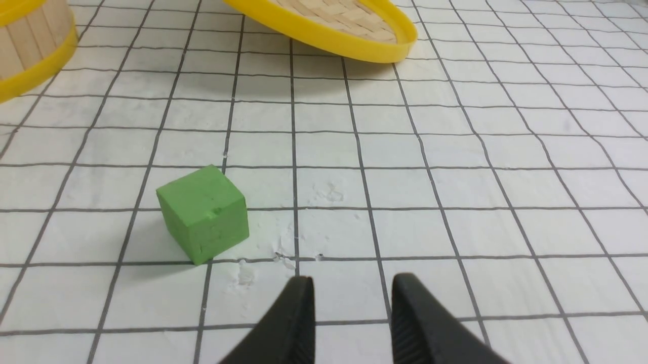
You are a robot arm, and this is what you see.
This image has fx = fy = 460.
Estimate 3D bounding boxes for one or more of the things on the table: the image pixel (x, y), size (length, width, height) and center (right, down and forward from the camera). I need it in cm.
green cube: [204, 212], [3.6, 3.4, 3.5], [-6.6, 2.1, 25.4] cm

